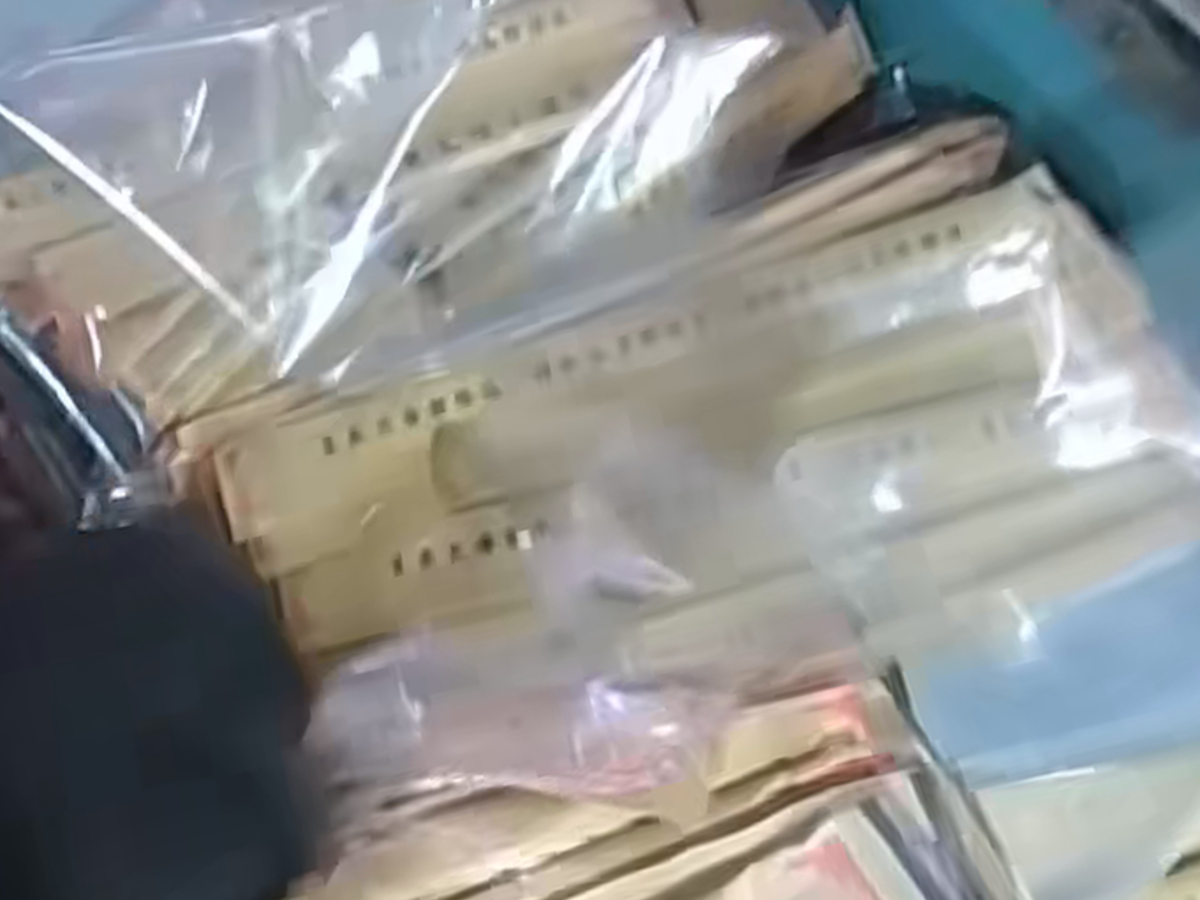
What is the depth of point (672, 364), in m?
0.36
